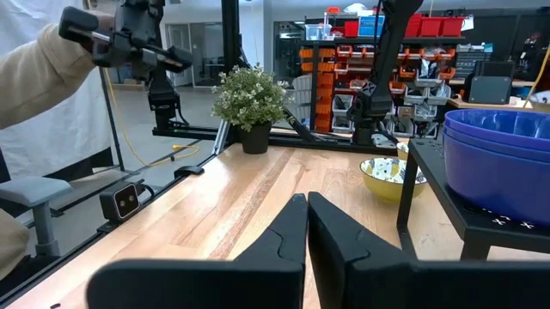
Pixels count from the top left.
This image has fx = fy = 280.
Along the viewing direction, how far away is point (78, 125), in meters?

2.154 m

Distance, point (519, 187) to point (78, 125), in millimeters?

2629 mm

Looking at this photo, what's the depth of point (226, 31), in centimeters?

73.1 cm

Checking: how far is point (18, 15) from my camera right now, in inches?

65.7 in

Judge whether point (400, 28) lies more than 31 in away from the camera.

no

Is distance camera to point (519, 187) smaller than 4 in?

no

